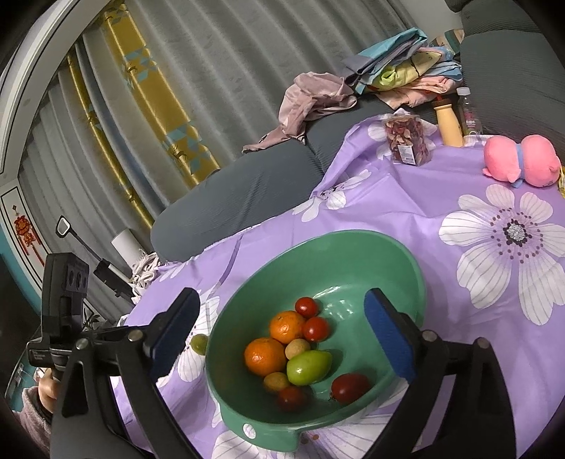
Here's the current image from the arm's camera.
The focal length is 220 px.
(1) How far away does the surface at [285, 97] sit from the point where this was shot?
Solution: 0.627 m.
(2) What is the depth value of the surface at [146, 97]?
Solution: About 0.869 m from the camera.
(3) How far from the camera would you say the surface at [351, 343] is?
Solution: I'd estimate 0.190 m.
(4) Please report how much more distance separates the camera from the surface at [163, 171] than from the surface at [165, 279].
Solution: by 0.417 m
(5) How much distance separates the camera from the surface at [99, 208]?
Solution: I'd estimate 1.185 m.
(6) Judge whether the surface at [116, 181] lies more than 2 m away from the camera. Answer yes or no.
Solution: no
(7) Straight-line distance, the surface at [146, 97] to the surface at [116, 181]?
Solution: Best guess: 0.596 m.
